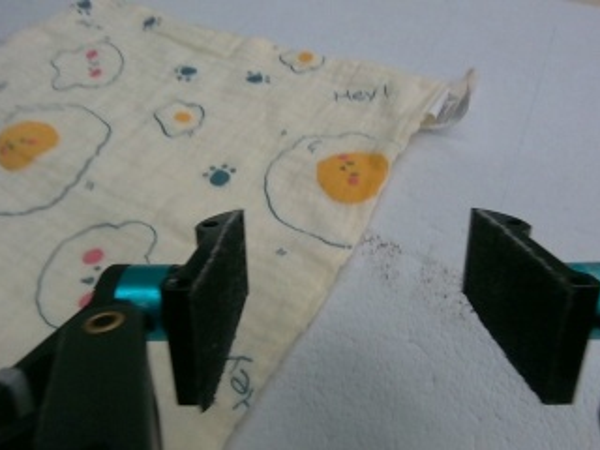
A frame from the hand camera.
the spot at pixel (338, 284)/the spot at pixel (119, 299) farther from lens = The spot at pixel (338, 284)
the spot at pixel (117, 235)-the spot at pixel (197, 385) closer to camera = The spot at pixel (197, 385)
lens-to-spot at pixel (83, 102) distance = 25 centimetres
estimated 3D distance, the spot at pixel (83, 102) to the spot at pixel (119, 299) = 22 centimetres
true distance the spot at pixel (197, 385) to the spot at pixel (334, 265) = 11 centimetres
